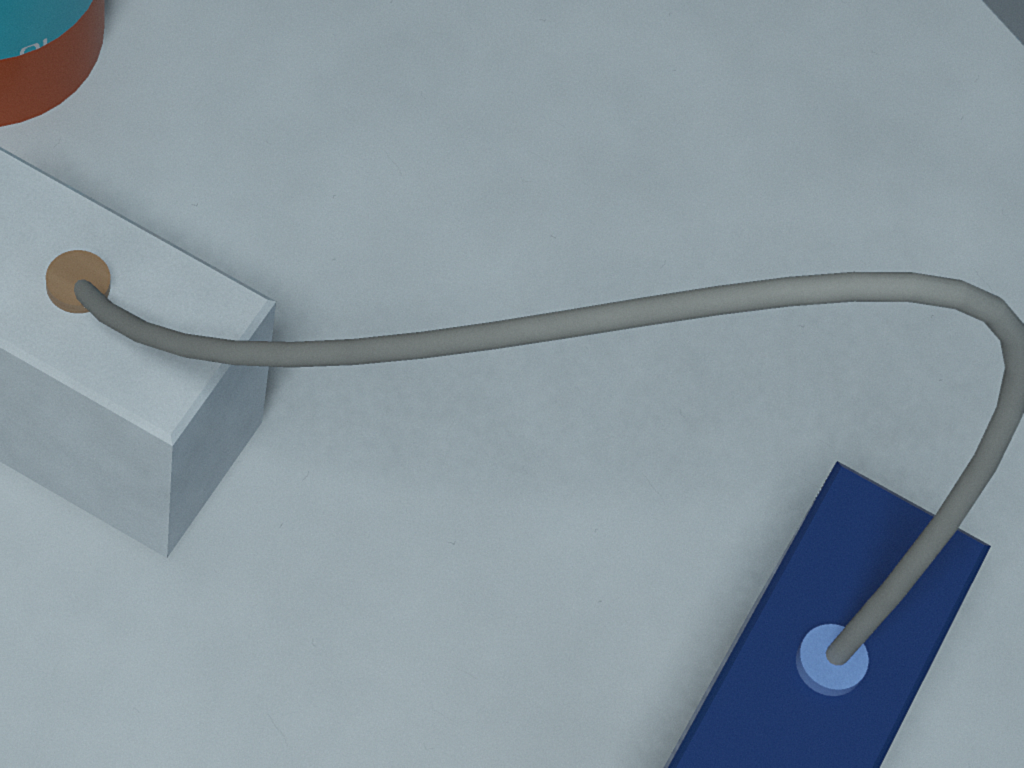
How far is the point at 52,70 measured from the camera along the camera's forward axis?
2.807ft

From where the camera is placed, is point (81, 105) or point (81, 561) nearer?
point (81, 561)

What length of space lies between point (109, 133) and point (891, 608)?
351 mm

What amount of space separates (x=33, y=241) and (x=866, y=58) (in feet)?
1.11

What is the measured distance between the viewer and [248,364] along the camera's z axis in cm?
65.5

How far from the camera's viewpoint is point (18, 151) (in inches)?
34.07

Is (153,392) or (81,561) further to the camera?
(81,561)

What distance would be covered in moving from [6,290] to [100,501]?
0.08 m

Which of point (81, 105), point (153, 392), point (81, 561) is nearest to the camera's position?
point (153, 392)

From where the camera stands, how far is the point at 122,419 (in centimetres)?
73.3

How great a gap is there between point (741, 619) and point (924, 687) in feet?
0.21

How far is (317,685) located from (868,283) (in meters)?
0.30

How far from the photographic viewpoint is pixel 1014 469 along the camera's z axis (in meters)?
0.86

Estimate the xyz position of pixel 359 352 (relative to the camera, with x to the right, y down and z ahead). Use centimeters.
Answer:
(-3.8, -0.8, 61.9)

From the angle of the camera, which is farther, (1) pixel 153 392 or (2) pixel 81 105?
(2) pixel 81 105

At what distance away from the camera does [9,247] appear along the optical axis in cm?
75.1

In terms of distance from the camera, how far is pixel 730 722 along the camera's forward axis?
26.89 inches

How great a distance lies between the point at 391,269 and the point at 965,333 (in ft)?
0.67

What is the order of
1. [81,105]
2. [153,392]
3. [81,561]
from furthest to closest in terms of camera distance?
[81,105]
[81,561]
[153,392]

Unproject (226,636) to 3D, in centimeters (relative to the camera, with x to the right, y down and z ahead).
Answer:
(-9.0, 8.0, 79.3)

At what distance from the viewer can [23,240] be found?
75.2 centimetres

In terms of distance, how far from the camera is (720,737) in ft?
2.23

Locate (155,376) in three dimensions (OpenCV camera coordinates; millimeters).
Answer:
(-105, -2, 738)
